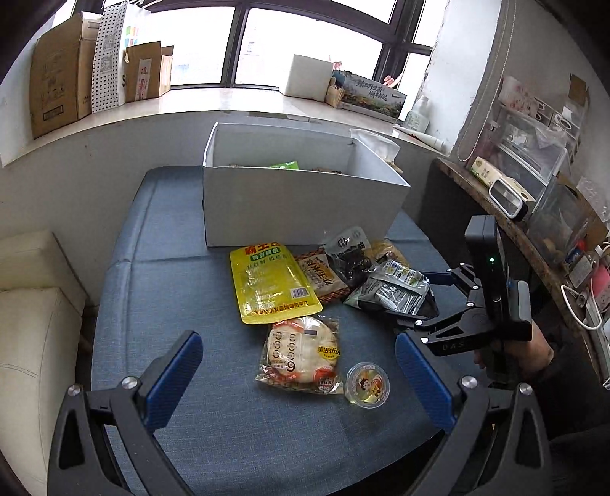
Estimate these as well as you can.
| Euclidean the white box located at (300, 205)–the blue cushion located at (151, 289) (cm) | 21 |
| the round bread packet located at (302, 353)-the yellow pouch closer to camera | round bread packet |
| foreground pick, the small jelly cup vs the blue cushion | small jelly cup |
| width (the yellow pouch) (cm) | 9 |
| depth of the brown-patterned packet located at (322, 277) (cm) | 29 |
